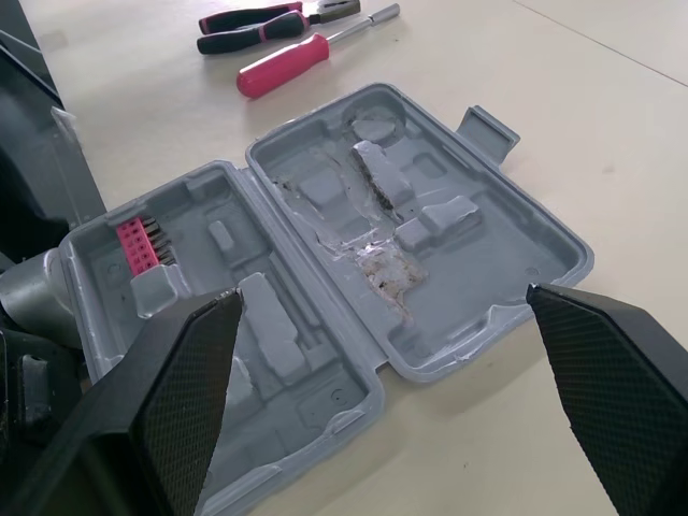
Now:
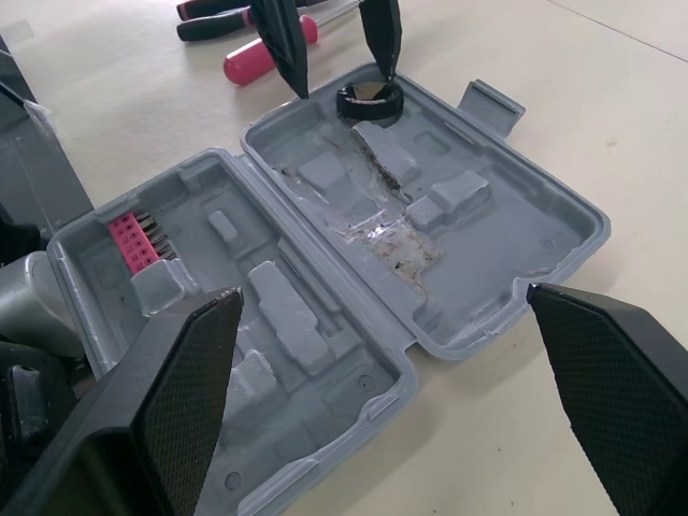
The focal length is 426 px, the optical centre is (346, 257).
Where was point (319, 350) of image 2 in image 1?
[296, 362]
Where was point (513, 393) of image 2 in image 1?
[480, 419]
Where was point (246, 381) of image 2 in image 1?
hidden
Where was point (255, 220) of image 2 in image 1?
[251, 232]
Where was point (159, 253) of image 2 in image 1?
[160, 257]
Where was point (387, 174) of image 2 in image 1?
[381, 194]
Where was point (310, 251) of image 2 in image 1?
[298, 265]
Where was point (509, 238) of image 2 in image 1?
[493, 264]
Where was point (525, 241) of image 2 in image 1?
[509, 268]
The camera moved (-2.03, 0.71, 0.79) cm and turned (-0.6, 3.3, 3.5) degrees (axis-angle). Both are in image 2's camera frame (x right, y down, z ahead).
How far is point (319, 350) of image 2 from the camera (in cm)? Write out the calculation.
Same point in image 1: (296, 362)
Lens distortion: small
With the camera's turn undone = (296, 362) rotated by (0.6, -3.3, -3.5) degrees = (278, 362)
Parallax in x = 278 − 319 = -41 px
Pixels from centre = 278 − 346 = -68 px
Depth = (focal length × move right − pixels from centre × move ahead) / parallax = (426 × (-2.03) − (-68) × 0.79) / (-41) = (-864.78 − (-53.72)) / (-41) = -811.06 / (-41) = 19.8 cm
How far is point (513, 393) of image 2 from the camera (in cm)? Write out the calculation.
Same point in image 1: (480, 419)
Lens distortion: small
With the camera's turn undone = (480, 419) rotated by (0.6, -3.3, -3.5) degrees = (462, 404)
Parallax in x = 462 − 513 = -51 px
Pixels from centre = 462 − 346 = 116 px
Depth = (focal length × move right − pixels from centre × move ahead) / parallax = (426 × (-2.03) − 116 × 0.79) / (-51) = (-864.78 − 91.64) / (-51) = -956.42 / (-51) = 18.8 cm
